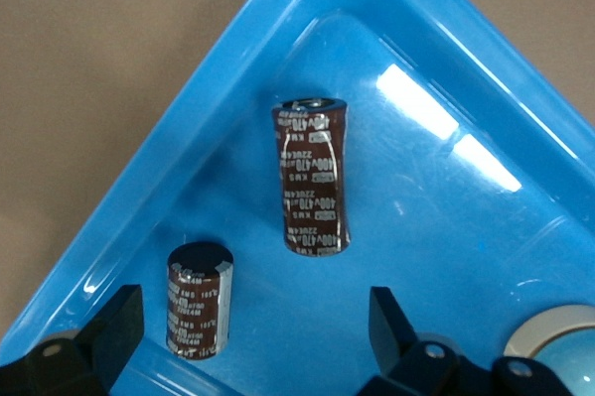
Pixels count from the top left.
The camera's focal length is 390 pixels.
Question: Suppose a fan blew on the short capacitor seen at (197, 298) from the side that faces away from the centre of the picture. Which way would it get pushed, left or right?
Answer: Right

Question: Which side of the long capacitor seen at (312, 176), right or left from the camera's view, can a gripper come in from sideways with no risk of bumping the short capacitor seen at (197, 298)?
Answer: Right

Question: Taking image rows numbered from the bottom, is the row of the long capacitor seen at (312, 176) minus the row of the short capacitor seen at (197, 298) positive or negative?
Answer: Positive

